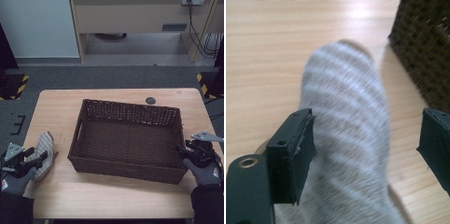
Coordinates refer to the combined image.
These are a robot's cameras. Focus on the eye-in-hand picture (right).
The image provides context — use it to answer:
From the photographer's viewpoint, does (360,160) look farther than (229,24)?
No

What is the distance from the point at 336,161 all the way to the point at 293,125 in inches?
1.61

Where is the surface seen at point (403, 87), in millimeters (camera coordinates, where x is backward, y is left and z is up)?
(-262, -85, 31)

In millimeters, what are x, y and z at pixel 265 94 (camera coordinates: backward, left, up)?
(-232, 80, 20)

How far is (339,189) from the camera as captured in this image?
0.103 m

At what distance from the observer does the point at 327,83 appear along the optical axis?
0.516ft

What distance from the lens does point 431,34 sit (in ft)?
0.741

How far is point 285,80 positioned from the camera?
251mm

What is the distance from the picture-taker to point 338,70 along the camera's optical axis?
0.162m

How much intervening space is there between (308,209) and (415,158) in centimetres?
12.5

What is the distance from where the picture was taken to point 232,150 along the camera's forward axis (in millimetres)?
184

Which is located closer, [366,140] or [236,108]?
[366,140]

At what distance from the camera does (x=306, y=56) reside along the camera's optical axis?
0.288 meters

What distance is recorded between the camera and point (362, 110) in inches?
5.88

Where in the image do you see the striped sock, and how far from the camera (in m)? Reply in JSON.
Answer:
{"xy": [348, 126], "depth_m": 0.133}

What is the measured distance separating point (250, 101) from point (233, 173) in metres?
0.178

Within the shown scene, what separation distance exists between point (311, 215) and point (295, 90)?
0.159 m

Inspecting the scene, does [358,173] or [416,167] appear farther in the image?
[416,167]
